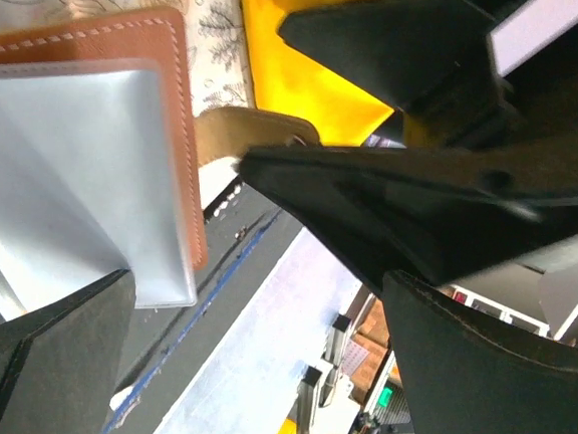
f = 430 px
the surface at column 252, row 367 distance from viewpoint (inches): 17.0
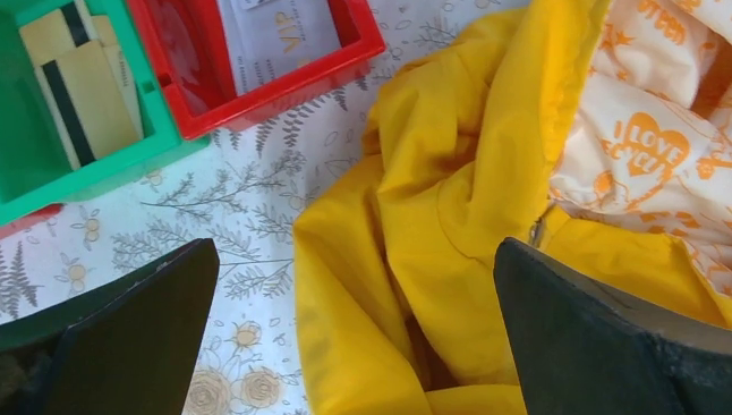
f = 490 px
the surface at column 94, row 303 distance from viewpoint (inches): 3.6
